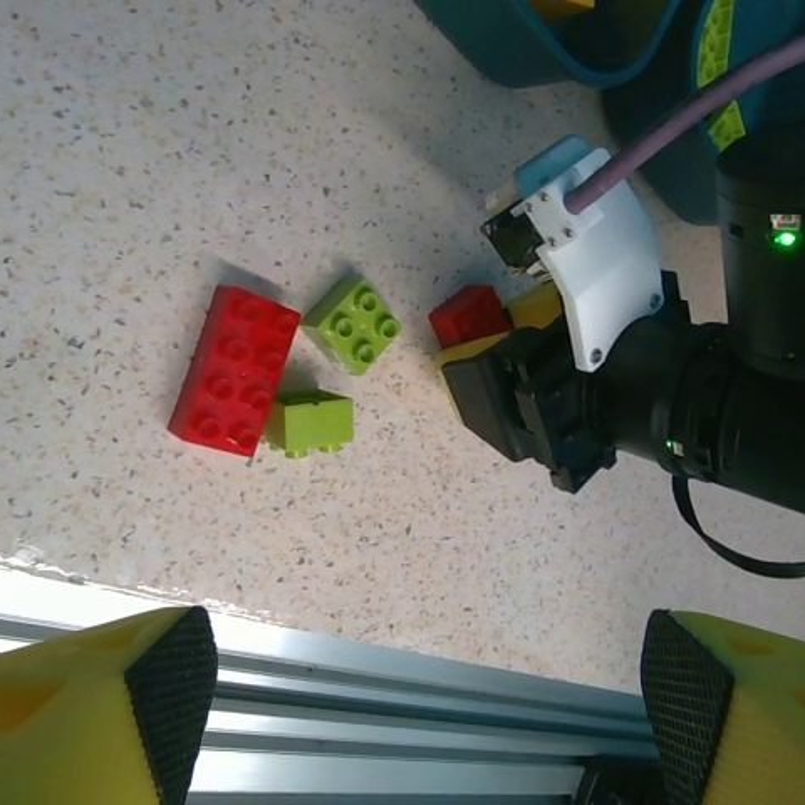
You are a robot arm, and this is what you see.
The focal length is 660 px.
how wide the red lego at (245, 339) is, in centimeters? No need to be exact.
4 cm
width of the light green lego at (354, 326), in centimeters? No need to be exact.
3 cm
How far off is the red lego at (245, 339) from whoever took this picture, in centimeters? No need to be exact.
26 cm
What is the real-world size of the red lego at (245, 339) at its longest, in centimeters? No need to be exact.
6 cm
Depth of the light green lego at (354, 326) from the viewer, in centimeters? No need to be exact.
28 cm
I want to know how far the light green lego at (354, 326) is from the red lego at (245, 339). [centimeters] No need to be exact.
5 cm
